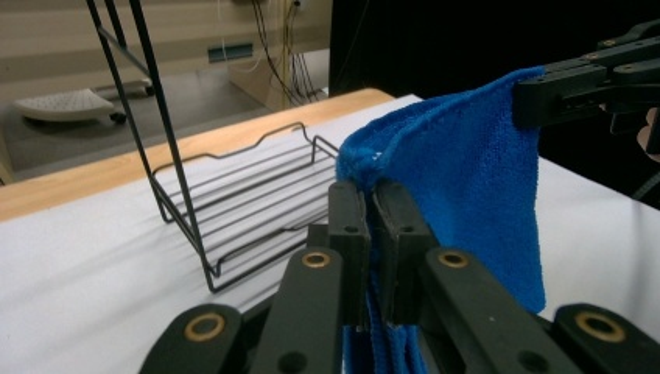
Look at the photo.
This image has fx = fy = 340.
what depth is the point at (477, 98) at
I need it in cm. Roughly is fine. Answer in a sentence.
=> From the viewpoint of this photo, the point at (477, 98) is 15cm away.
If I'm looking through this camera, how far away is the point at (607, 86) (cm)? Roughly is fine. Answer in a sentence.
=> In camera coordinates, the point at (607, 86) has a depth of 16cm.
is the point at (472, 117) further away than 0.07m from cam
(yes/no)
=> Yes.
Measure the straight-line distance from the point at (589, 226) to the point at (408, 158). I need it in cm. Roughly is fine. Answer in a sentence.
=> The distance from the point at (589, 226) to the point at (408, 158) is 41cm.
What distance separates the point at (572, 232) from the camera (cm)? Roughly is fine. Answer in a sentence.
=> The z-distance from the camera to the point at (572, 232) is 40cm.
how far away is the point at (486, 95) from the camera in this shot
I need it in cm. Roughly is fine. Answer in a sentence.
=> Looking through the camera, the point at (486, 95) is about 16cm away.
